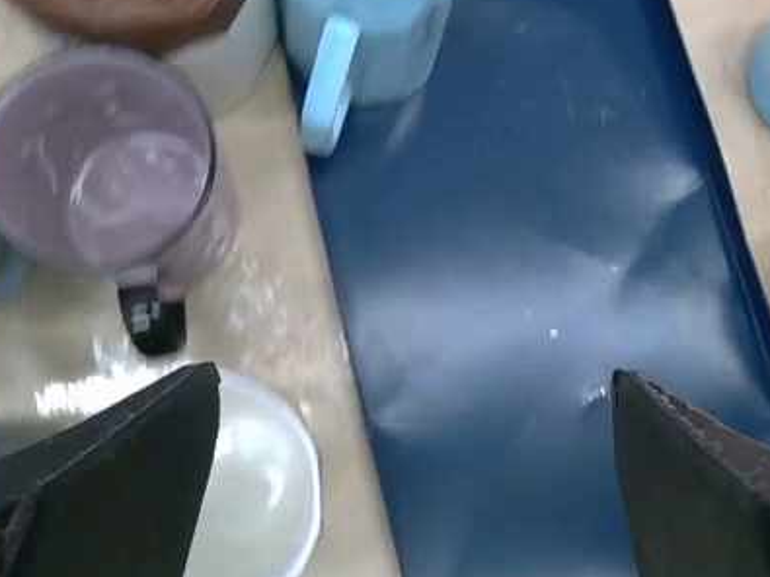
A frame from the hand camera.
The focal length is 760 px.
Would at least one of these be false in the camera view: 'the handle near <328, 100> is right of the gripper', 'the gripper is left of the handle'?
yes
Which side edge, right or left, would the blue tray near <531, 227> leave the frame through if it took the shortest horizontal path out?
right
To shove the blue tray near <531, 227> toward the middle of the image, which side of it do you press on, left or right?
right
